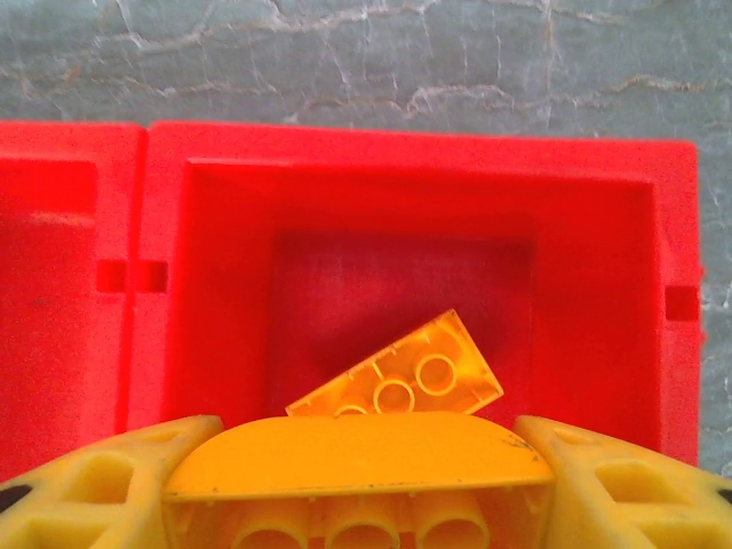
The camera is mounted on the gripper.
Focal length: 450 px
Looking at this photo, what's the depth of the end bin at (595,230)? 0.113 m
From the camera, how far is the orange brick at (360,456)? 0.072 m
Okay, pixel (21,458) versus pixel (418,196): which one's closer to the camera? pixel (418,196)
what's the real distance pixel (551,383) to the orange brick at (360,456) 0.095 m
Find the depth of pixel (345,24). 0.181 m
